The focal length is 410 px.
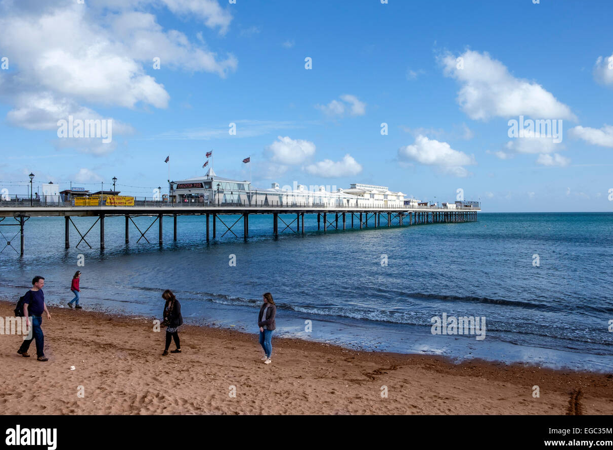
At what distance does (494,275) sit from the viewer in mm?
27463

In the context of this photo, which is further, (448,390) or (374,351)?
(374,351)

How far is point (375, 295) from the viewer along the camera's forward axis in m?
21.2

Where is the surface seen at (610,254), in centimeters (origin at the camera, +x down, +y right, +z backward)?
(287, 2926, -3940)

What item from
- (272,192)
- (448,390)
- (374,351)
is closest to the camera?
(448,390)

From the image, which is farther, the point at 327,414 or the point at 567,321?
the point at 567,321

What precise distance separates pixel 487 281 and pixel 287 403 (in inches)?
837

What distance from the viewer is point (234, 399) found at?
24.3 feet

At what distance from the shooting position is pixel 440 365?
11.1 m

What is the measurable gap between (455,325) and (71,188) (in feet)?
151

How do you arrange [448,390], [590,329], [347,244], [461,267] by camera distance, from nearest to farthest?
[448,390], [590,329], [461,267], [347,244]

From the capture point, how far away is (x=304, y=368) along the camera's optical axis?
10.1 meters

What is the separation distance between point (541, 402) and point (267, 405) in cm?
569

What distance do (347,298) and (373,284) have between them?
4.16 metres

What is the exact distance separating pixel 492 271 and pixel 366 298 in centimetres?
1361

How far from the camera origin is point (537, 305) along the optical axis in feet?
62.1

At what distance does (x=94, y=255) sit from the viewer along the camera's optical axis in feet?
117

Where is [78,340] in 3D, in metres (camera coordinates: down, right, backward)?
(3.25, -6.43, -11.67)

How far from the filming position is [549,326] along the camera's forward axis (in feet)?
51.1

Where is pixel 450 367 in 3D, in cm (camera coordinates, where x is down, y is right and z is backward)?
(378, 380, -1087)

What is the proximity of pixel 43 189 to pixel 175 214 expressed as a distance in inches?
486

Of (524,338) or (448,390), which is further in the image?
(524,338)

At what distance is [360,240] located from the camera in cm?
5715
